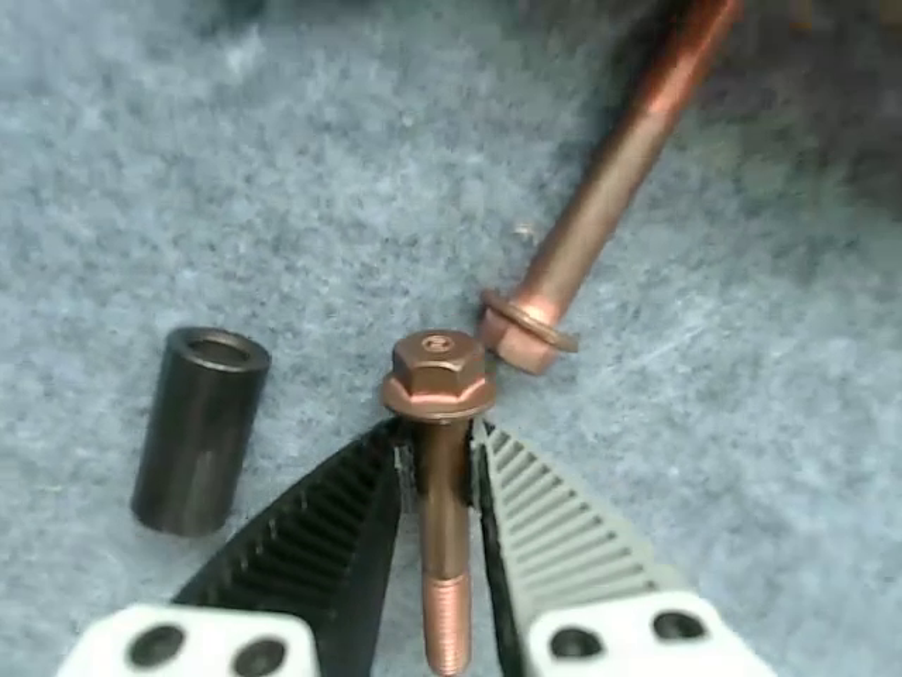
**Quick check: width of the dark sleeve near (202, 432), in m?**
0.017 metres.

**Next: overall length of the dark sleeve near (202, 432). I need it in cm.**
3.7 centimetres.

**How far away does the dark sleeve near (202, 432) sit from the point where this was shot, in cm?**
10.9 centimetres.

